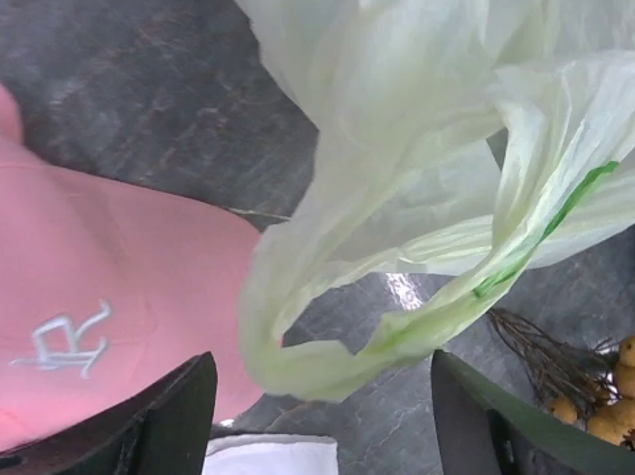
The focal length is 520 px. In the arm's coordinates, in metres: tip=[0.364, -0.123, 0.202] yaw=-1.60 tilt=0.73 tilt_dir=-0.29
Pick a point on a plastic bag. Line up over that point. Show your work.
Plastic bag: pixel (407, 73)
Going straight down, the gripper lands at: (304, 340)
Error right in the image ≈ 0.050 m
Error up in the image ≈ 0.098 m
Image right, in the arm's axes = (cos(yaw), sin(yaw)) = (cos(-1.60), sin(-1.60)) = (-0.029, -1.000)
Image up, in the arm's axes = (-sin(yaw), cos(yaw)) = (1.000, -0.029)
Move = error right × image right + error up × image up = 0.050 × (-0.029, -1.000) + 0.098 × (1.000, -0.029) = (0.097, -0.053) m
New position = tip + move = (0.364, -0.123) + (0.097, -0.053) = (0.461, -0.176) m
Distance to move = √(0.097² + (-0.053)²) = 0.111 m
Lined up before the move (within 0.02 m)? 0.111 ≥ 0.02, so no
